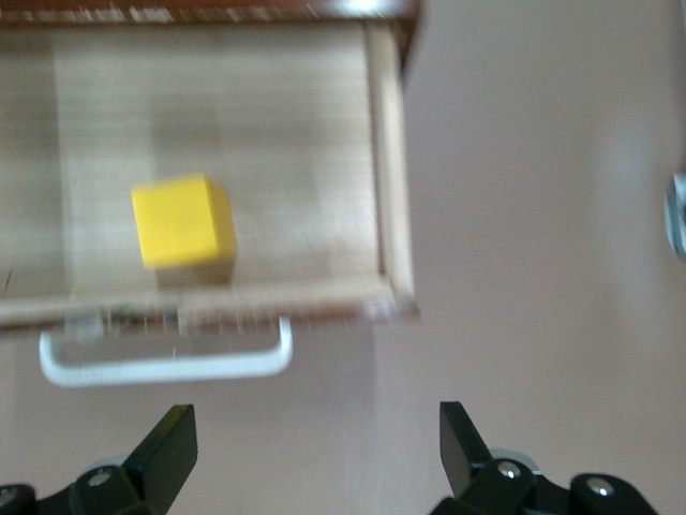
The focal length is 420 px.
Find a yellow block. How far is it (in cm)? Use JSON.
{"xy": [184, 222], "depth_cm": 25.4}
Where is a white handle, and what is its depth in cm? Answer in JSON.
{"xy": [270, 362], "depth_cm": 27.3}
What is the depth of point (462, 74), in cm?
44.0
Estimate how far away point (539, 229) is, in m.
0.42
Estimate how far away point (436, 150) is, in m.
0.43
